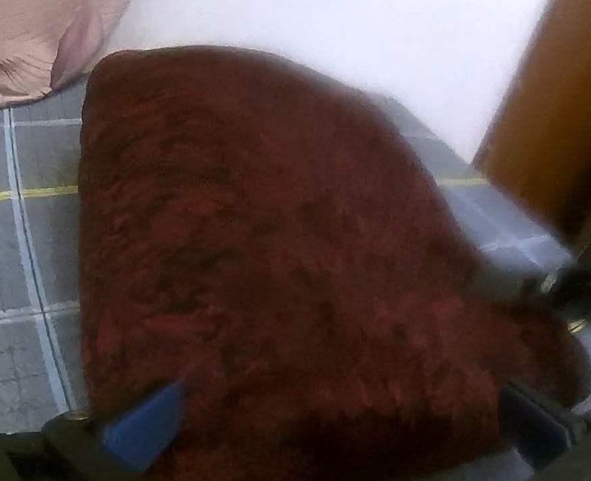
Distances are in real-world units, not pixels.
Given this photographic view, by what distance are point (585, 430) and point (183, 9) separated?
20.87 inches

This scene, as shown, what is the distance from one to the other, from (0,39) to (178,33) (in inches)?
7.64

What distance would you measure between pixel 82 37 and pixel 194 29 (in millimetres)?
129

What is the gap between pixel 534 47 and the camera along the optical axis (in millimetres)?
784

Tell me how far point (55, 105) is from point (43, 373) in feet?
0.980

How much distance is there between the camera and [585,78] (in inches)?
35.54

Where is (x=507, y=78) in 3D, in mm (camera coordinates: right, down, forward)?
(371, -293, 809)

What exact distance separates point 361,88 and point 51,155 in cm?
44.9

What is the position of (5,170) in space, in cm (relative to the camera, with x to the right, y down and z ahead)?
(-21.1, -5.2, 32.1)

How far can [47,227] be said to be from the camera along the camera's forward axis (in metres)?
0.289

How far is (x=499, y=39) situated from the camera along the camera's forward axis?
740 mm

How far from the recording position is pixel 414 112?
75.3cm

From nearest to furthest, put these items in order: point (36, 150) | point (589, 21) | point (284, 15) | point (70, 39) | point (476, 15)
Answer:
point (36, 150) → point (70, 39) → point (284, 15) → point (476, 15) → point (589, 21)

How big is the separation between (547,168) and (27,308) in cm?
108.7

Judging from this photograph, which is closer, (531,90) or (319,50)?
(319,50)

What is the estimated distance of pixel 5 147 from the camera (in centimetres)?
34.3

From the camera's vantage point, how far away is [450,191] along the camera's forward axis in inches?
20.25

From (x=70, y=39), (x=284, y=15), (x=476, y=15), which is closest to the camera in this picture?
(x=70, y=39)

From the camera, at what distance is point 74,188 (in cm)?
33.1

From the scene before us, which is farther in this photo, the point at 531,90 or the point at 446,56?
the point at 531,90

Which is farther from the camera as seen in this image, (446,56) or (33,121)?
(446,56)

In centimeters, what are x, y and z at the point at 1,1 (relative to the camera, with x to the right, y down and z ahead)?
(-28.8, -23.2, 38.6)

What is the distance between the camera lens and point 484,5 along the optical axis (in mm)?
683
